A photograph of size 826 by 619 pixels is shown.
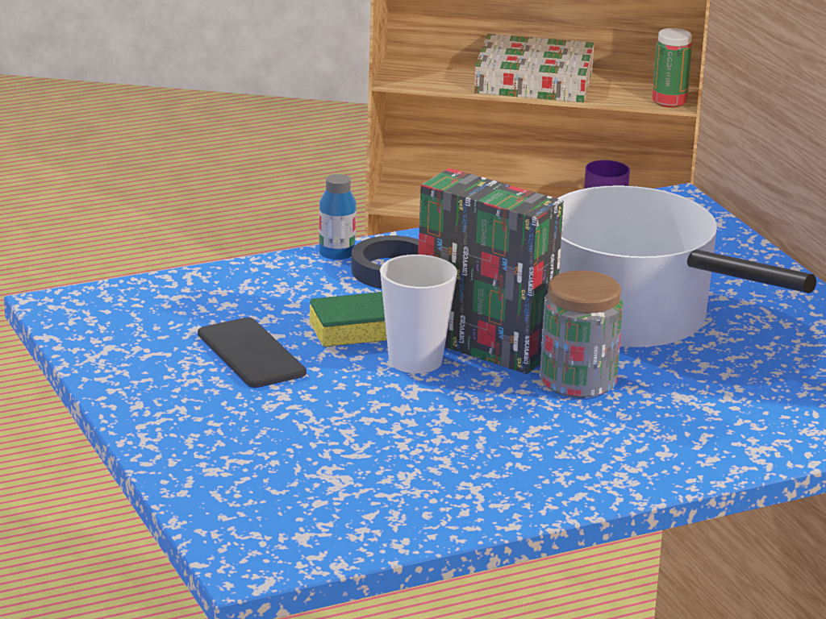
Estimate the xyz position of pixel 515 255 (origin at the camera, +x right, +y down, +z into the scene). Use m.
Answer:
(0.113, -0.059, 2.681)

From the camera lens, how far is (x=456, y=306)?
2.754m

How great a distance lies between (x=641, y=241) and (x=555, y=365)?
331 millimetres

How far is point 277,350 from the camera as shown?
2750mm

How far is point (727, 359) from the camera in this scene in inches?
109.56

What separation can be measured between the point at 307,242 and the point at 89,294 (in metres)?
2.289

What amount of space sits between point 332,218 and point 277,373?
1.053 feet

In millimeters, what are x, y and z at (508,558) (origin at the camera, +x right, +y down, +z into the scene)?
(95, 247, 2430)

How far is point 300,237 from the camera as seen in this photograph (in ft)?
16.991

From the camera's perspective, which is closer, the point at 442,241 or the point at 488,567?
the point at 488,567

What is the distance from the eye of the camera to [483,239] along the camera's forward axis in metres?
2.698

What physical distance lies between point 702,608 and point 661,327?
74.6cm

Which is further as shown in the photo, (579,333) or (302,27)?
(302,27)

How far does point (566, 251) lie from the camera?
2785mm

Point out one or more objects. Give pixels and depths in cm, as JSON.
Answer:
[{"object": "pot", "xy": [660, 282], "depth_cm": 276.7}, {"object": "jar", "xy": [581, 334], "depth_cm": 264.7}]

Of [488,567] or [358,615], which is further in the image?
[358,615]

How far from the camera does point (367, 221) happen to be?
15.397 feet

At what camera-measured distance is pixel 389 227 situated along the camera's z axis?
16.107ft
